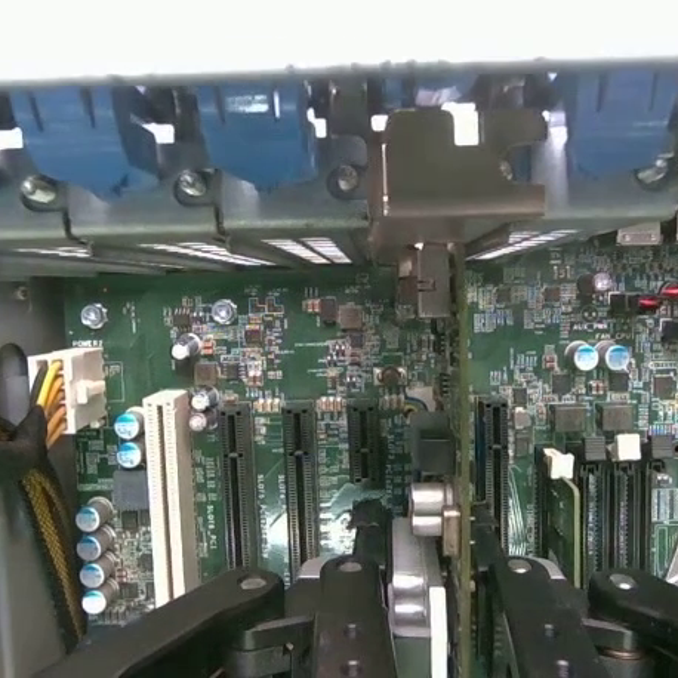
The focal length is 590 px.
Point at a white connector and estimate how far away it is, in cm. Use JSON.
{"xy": [83, 363], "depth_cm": 17.2}
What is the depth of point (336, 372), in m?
0.19
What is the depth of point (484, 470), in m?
0.18
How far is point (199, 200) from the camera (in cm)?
7.7
